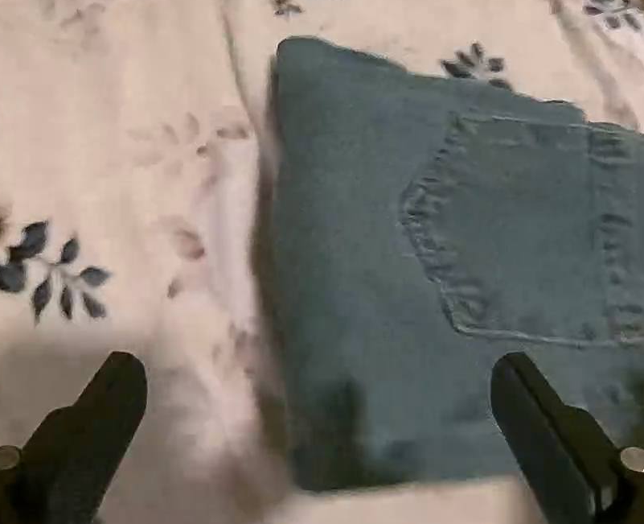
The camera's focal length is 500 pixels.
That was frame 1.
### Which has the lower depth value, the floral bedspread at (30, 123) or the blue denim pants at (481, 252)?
The blue denim pants

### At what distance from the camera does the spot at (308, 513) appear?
230 mm

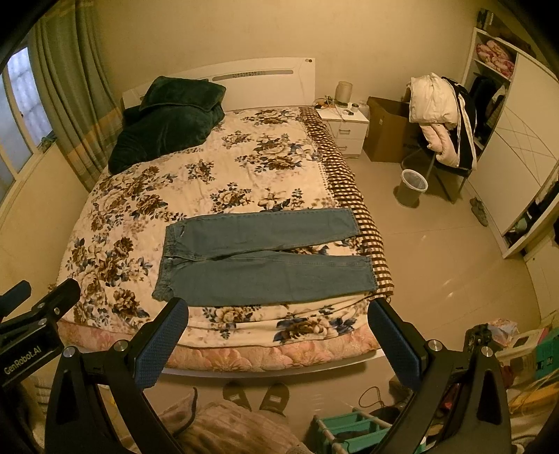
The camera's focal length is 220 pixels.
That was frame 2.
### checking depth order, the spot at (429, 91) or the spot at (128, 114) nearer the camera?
The spot at (429, 91)

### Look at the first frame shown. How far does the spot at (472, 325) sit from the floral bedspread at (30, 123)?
309 mm

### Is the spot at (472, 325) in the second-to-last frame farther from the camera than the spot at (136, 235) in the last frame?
No

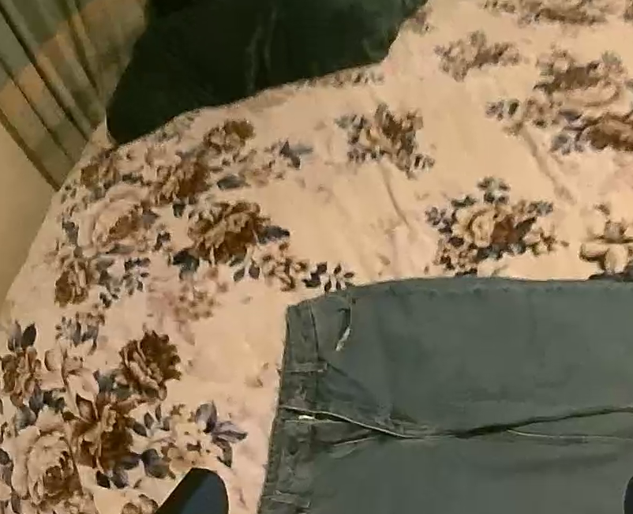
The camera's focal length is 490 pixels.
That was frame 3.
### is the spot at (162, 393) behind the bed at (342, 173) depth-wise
No

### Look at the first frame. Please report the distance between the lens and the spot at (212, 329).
258 mm

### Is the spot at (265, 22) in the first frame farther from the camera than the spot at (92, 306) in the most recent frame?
No

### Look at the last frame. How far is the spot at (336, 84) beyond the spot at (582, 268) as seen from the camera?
497 mm

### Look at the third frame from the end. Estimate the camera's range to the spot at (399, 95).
269 mm

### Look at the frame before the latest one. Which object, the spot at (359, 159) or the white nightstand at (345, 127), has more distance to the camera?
The spot at (359, 159)

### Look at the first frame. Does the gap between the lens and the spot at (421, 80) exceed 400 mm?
No

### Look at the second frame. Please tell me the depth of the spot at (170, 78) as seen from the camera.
1307 mm

